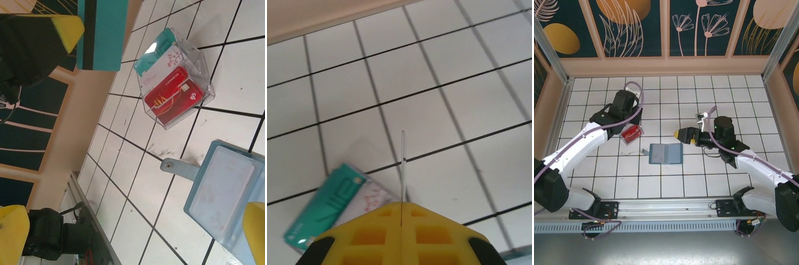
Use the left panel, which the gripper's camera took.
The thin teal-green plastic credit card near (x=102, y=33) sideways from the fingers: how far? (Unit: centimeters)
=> 3.4 centimeters to the left.
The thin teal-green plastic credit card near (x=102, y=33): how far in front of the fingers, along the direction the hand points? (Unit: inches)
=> 7.8 inches.
